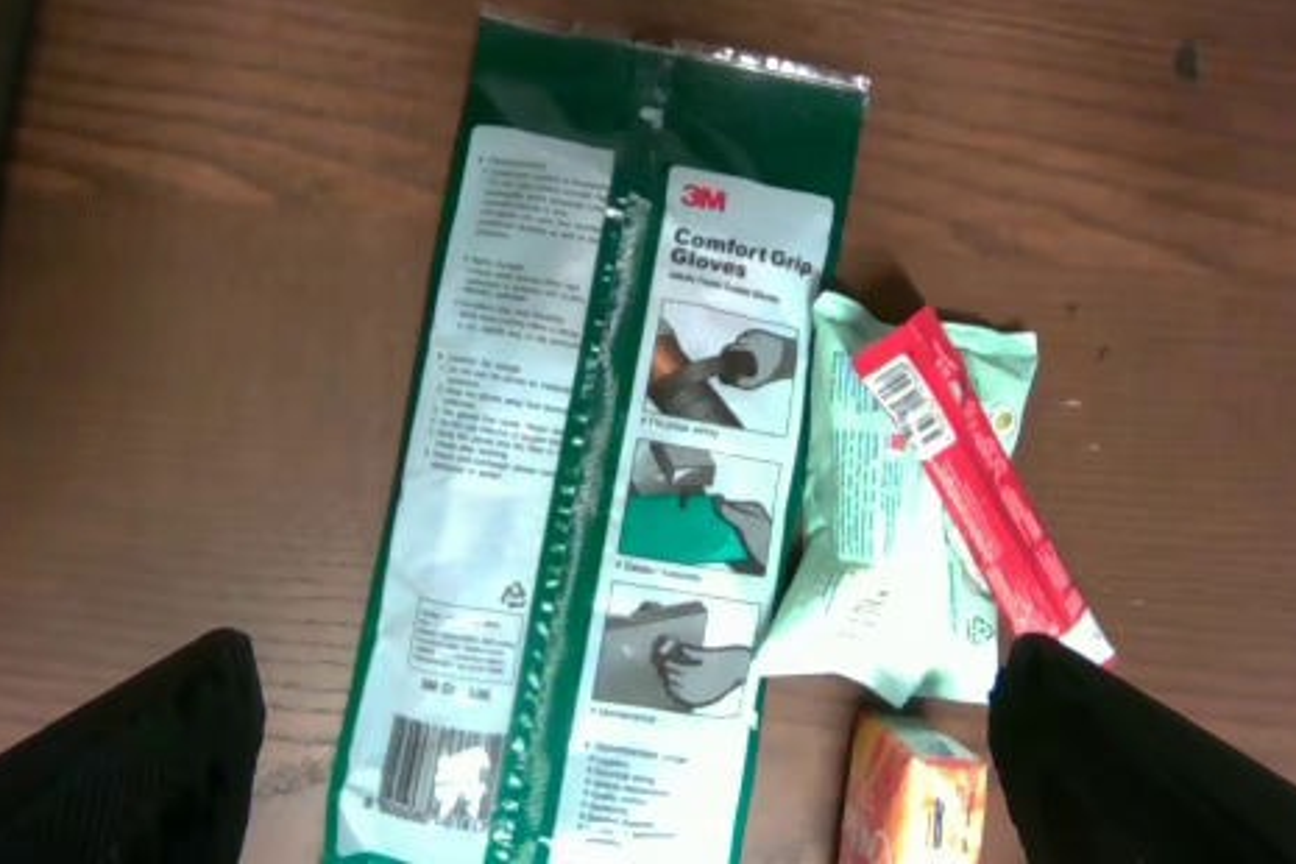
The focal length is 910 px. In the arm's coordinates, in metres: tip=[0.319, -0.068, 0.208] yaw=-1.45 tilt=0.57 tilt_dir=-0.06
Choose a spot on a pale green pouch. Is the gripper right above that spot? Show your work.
Pale green pouch: pixel (887, 611)
Spot straight below the gripper: (545, 531)
Error right in the image ~ 0.108 m
Error up in the image ~ -0.023 m
Image right, in the arm's axes = (cos(yaw), sin(yaw)) = (cos(-1.45), sin(-1.45)) = (0.121, -0.993)
Image up, in the arm's axes = (-sin(yaw), cos(yaw)) = (0.993, 0.121)
Move = error right * image right + error up * image up = 0.108 * (0.121, -0.993) + (-0.023) * (0.993, 0.121) = (-0.010, -0.110) m
Target = tip + move = (0.319, -0.068) + (-0.010, -0.110) = (0.309, -0.178) m
Distance to move = sqrt((-0.010)**2 + (-0.110)**2) = 0.110 m
Lined up (within 0.02 m)? 0.110 >= 0.02, so no
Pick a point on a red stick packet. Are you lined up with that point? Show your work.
Red stick packet: pixel (912, 372)
Spot straight below the gripper: (545, 531)
Error right in the image ~ 0.113 m
Error up in the image ~ 0.052 m
Image right, in the arm's axes = (cos(yaw), sin(yaw)) = (cos(-1.45), sin(-1.45)) = (0.121, -0.993)
Image up, in the arm's axes = (-sin(yaw), cos(yaw)) = (0.993, 0.121)
Move = error right * image right + error up * image up = 0.113 * (0.121, -0.993) + 0.052 * (0.993, 0.121) = (0.065, -0.106) m
Target = tip + move = (0.319, -0.068) + (0.065, -0.106) = (0.384, -0.174) m
Distance to move = sqrt(0.065**2 + (-0.106)**2) = 0.124 m
Lined up (within 0.02 m)? 0.124 >= 0.02, so no
